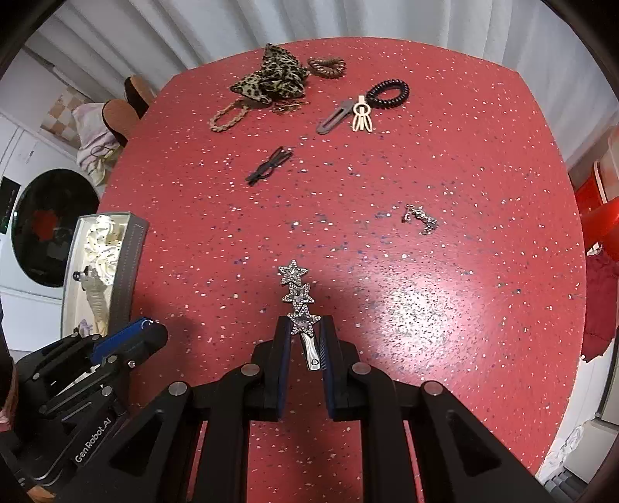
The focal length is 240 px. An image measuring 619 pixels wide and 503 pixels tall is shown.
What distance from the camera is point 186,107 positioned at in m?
0.318

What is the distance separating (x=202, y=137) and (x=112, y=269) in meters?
0.221

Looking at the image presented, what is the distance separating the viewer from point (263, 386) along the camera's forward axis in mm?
76

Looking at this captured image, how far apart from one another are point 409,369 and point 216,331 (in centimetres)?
17.7

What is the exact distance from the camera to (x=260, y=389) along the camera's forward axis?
0.244ft

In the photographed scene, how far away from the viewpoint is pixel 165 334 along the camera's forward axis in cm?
14.5

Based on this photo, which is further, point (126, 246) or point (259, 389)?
point (126, 246)

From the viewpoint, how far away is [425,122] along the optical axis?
8.06 inches

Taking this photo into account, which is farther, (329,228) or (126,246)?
(126,246)

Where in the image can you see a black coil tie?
(388, 93)

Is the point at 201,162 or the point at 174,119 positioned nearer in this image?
the point at 201,162

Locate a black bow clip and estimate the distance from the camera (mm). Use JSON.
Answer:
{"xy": [269, 165], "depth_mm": 234}

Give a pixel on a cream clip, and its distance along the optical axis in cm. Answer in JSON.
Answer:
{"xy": [362, 116], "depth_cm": 22.0}

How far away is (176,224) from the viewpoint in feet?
0.832

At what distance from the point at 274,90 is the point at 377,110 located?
12.8cm

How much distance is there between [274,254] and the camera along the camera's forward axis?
0.700ft

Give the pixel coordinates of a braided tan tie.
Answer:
(228, 118)

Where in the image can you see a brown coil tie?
(327, 67)

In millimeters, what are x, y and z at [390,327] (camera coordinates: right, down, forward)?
(69, 50, 176)

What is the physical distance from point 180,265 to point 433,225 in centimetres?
25.6

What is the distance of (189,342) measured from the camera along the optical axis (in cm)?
21.7

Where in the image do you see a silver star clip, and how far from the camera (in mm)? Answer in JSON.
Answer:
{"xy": [299, 296], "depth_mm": 137}

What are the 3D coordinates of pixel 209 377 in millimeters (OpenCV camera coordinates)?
(-92, 112, 204)
